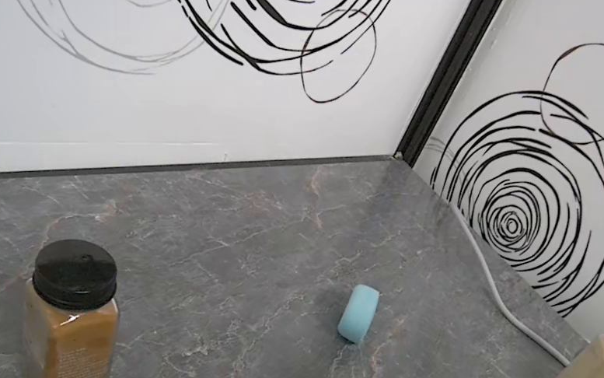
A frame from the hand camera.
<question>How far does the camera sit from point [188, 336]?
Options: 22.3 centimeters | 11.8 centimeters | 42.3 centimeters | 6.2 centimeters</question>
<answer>42.3 centimeters</answer>
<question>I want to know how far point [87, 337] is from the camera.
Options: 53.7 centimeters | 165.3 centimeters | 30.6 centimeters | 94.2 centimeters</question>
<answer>30.6 centimeters</answer>
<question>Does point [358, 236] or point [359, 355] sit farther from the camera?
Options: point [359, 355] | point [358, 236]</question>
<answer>point [358, 236]</answer>
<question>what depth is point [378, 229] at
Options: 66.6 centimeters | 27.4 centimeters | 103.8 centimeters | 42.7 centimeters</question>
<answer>66.6 centimeters</answer>
